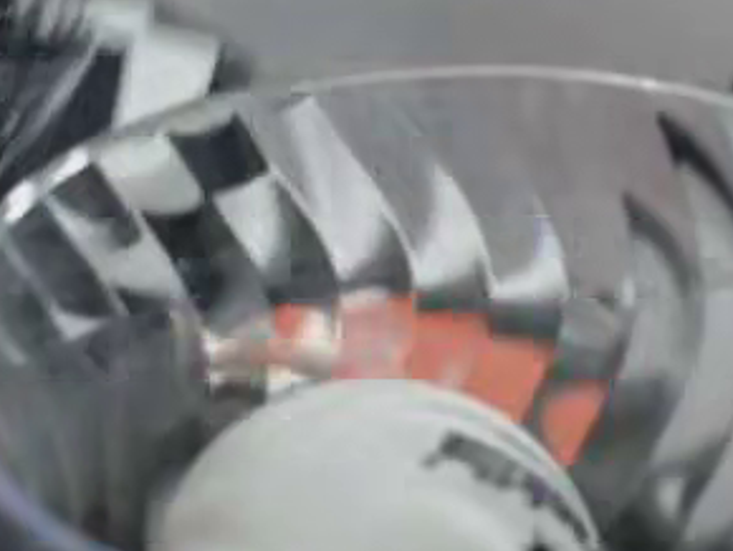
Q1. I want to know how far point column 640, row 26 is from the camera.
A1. Maybe 37.2 in.

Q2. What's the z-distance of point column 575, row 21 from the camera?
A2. Approximately 37.4 in.

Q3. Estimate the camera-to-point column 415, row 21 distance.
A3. Point column 415, row 21 sits about 38.1 in away.

